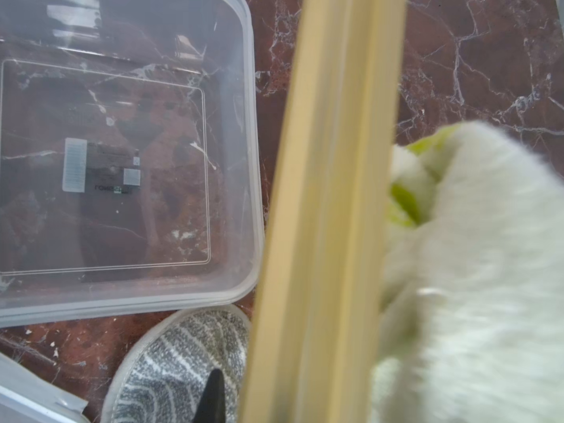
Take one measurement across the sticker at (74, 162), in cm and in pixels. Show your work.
Real span ≈ 3.5 cm
Edge pixels: (73, 191), (76, 138)
Span in pixels = √((76 - 73)² + (191 - 138)²) = 53 px
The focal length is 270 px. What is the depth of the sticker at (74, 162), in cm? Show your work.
Distance from the camera = focal length × real span / span in pixels = 270 × 3.5 / 53 = 17.8 cm
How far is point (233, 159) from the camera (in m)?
0.22
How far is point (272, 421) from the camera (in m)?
0.06
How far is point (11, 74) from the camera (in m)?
0.18
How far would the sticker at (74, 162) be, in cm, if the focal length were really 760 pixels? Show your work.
Distance from the camera = focal length × real span / span in pixels = 760 × 3.5 / 53 = 50.2 cm
